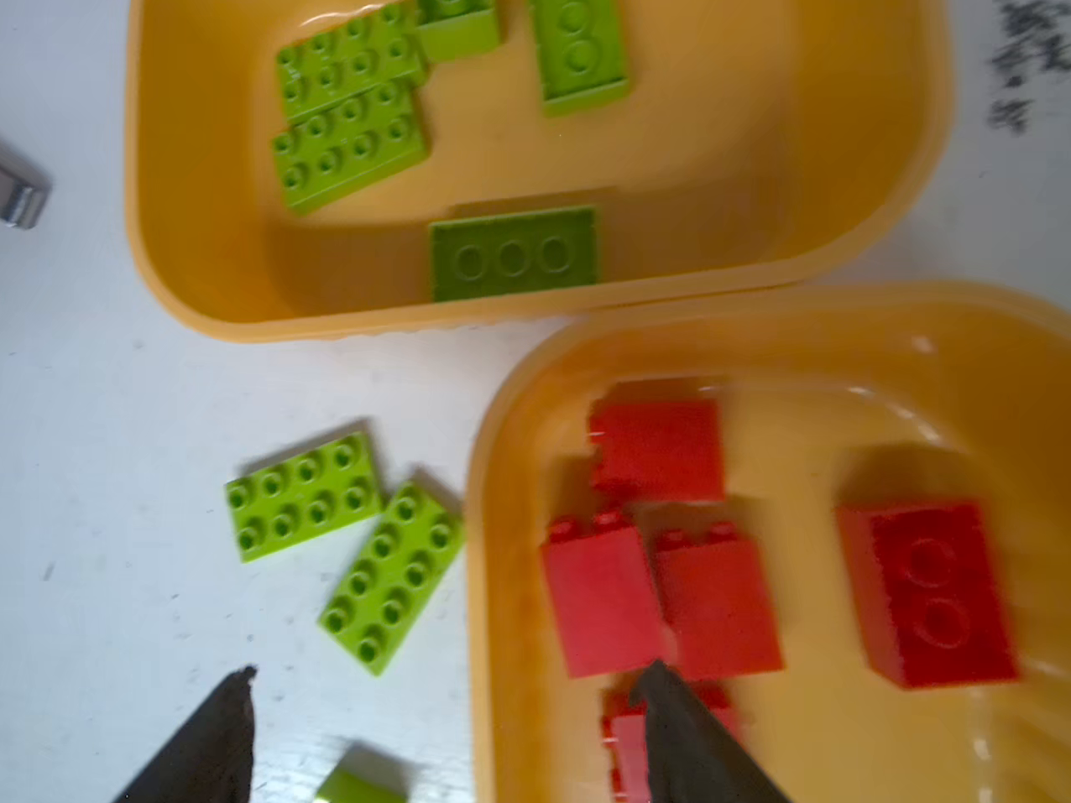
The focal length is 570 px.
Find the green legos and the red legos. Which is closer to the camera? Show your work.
Green legos: pixel (347, 144), depth ≈ 23.6 cm
Red legos: pixel (599, 597), depth ≈ 17.8 cm
Depths: 17.8 < 23.6
Answer: red legos
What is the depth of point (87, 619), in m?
0.254
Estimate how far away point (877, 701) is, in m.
0.185
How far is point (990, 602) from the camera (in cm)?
16.4
